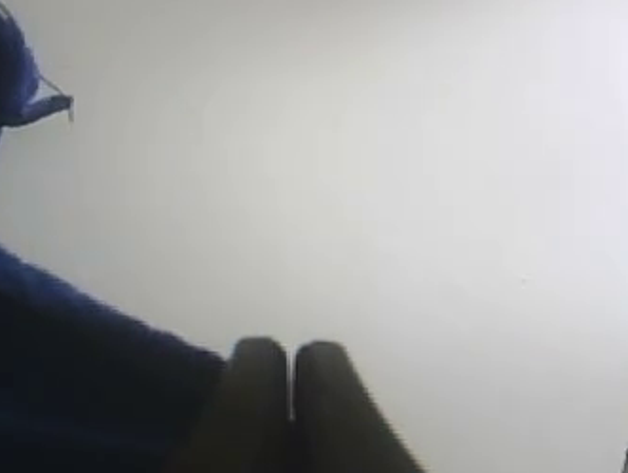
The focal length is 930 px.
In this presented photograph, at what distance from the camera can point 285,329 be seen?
344 millimetres

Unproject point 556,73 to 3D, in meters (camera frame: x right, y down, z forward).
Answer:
(0.121, -0.081, 0.465)

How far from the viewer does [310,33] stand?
35.9cm

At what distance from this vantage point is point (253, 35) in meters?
0.341

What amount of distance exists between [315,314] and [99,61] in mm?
124

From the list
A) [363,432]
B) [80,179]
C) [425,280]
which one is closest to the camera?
[363,432]

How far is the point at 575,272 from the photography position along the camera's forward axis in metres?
0.465

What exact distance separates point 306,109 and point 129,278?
0.100 meters

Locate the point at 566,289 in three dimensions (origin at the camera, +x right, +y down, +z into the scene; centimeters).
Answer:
(12.1, 2.5, 46.0)

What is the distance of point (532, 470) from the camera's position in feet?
1.425

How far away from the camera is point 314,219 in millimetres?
356

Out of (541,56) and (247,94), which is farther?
(541,56)

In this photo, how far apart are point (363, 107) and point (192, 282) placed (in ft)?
0.354

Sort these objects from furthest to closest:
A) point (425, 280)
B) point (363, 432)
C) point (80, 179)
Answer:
point (425, 280) → point (80, 179) → point (363, 432)

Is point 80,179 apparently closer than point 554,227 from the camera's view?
Yes

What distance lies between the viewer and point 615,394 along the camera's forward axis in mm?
481

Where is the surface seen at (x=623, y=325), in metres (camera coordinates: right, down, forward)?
(0.157, 0.045, 0.490)

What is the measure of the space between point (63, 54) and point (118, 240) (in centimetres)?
6.2

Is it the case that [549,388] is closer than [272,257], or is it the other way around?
[272,257]

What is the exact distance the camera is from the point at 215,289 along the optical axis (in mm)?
325

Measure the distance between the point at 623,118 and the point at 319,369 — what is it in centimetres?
43.2

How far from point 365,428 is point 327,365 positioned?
0.016 m

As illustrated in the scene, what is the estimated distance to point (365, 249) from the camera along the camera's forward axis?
373mm
